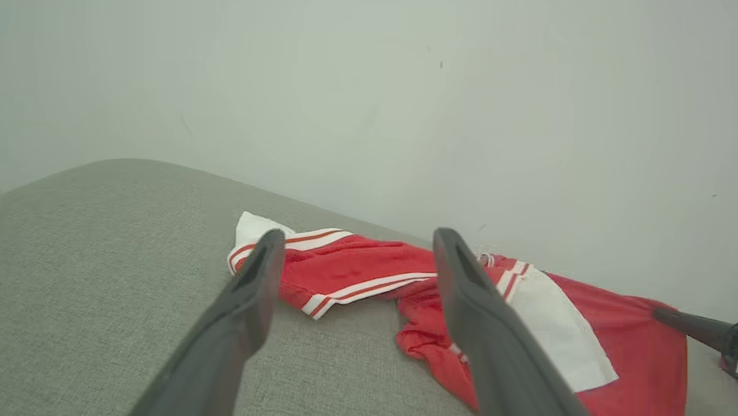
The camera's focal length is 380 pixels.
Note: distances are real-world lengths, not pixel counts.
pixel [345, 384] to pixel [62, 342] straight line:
7.5 in
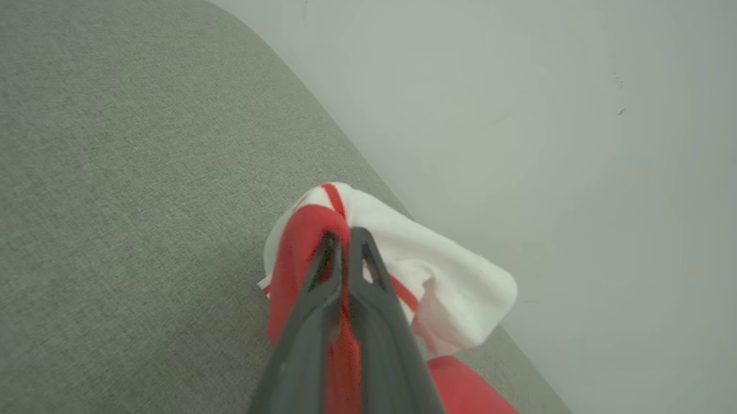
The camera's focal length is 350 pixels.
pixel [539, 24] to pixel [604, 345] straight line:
19.3 in
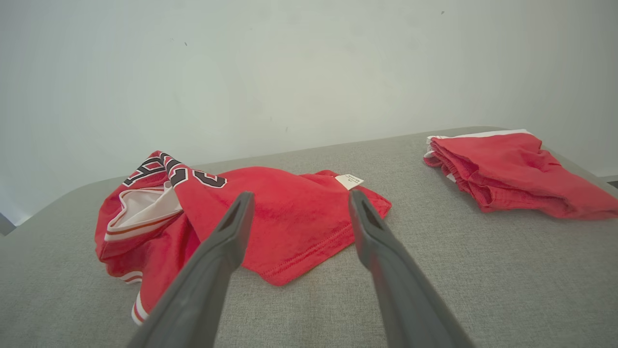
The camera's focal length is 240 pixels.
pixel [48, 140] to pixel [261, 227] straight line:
37.0 in
